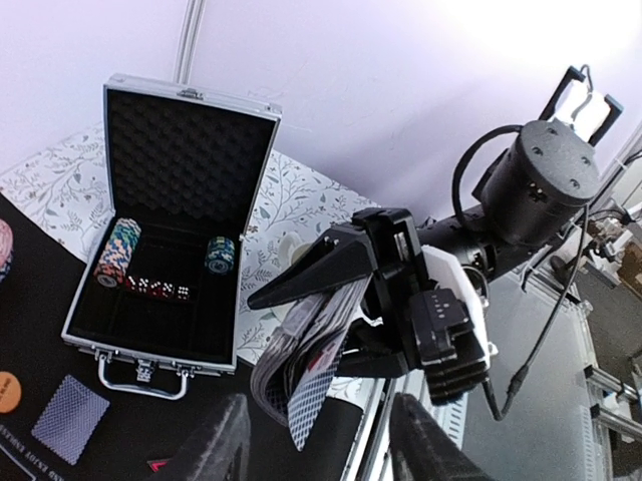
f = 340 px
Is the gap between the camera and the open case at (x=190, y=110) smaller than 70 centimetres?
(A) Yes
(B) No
A
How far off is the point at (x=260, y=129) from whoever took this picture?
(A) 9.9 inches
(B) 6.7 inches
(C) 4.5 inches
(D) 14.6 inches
D
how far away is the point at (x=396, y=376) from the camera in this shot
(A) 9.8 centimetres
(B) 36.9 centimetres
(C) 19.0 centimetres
C
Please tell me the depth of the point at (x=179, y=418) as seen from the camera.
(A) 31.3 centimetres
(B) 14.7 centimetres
A
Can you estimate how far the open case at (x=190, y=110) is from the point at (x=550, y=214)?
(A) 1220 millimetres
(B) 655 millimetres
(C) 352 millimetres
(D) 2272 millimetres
C
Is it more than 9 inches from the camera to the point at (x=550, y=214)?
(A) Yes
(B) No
B
